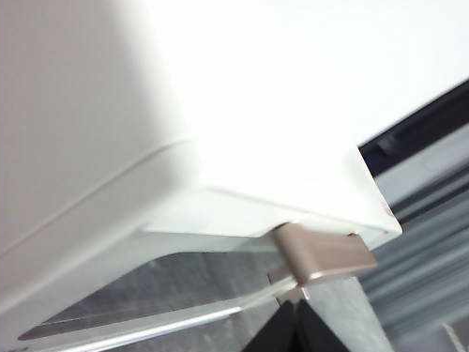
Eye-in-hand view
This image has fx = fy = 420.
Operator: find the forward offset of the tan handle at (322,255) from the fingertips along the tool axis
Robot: Roughly 75 mm.
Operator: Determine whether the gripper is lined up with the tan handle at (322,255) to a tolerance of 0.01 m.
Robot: no
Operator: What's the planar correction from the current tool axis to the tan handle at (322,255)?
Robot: Right by 11 mm; down by 20 mm.
